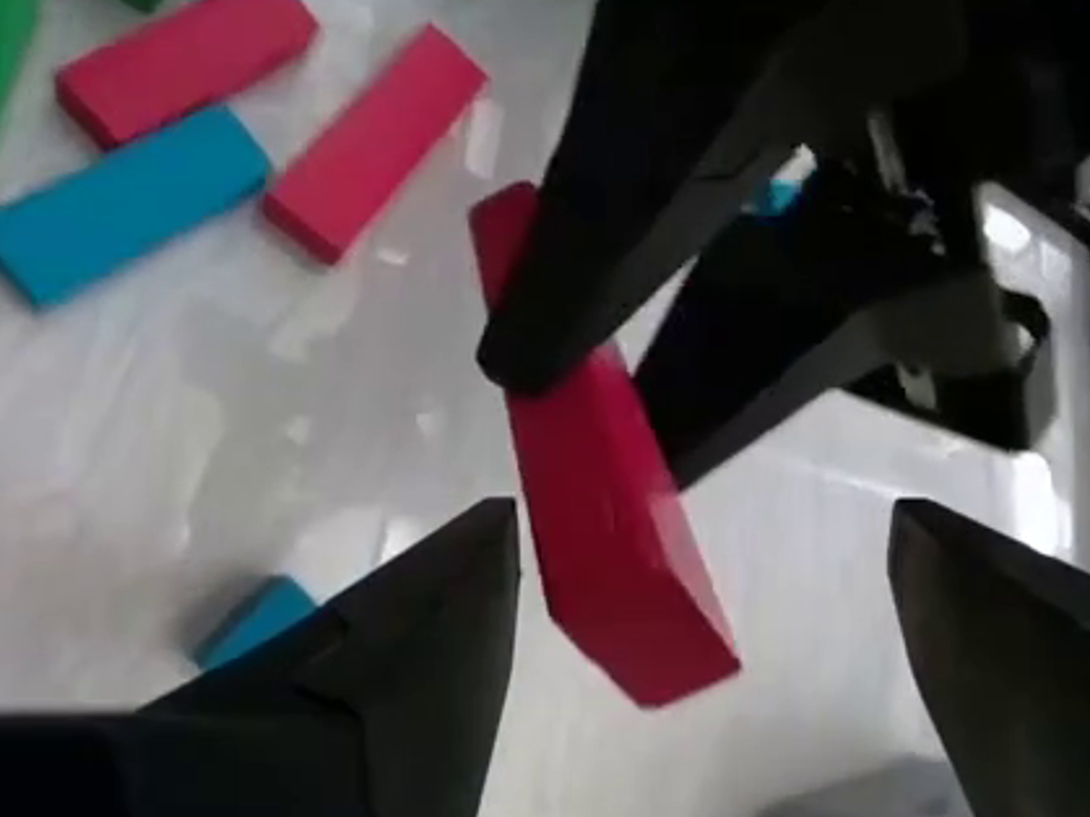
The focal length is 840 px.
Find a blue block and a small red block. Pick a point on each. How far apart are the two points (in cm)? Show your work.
Blue block: pixel (102, 217), depth ≈ 21.9 cm
Small red block: pixel (159, 74), depth ≈ 23.5 cm
Difference across the image ≈ 4.4 cm
Depth difference = 23.5 - 21.9 = 1.6 cm
Total distance = √(difference across the image² + depth difference²) = √(4.4² + 1.6²) = 4.7 cm
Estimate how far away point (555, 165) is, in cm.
12.5
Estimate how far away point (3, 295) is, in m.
0.221
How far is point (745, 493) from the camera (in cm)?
35.3
